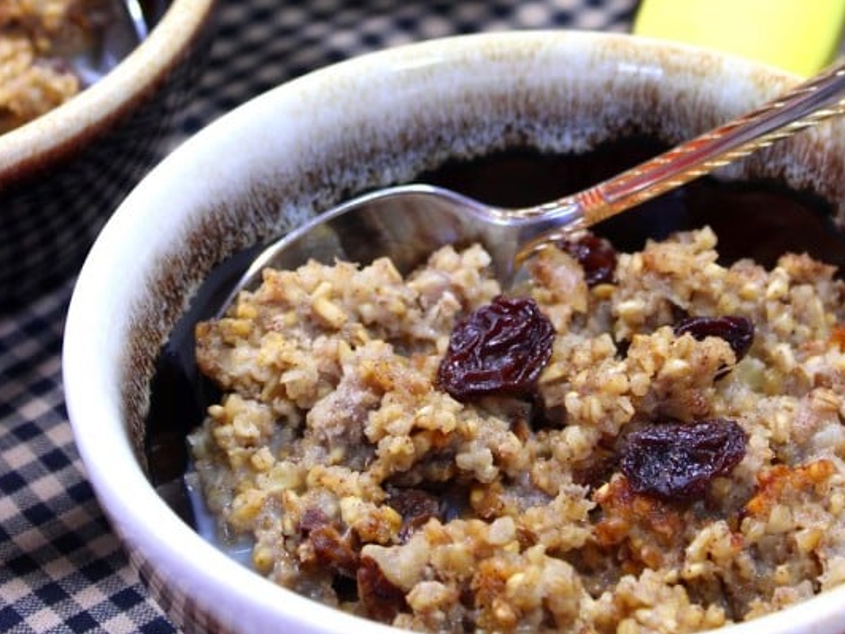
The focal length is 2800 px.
The actual length of the raisin at column 680, row 456 is close to 0.8 inches.
The raisin at column 680, row 456 has a width of 0.5 inches.
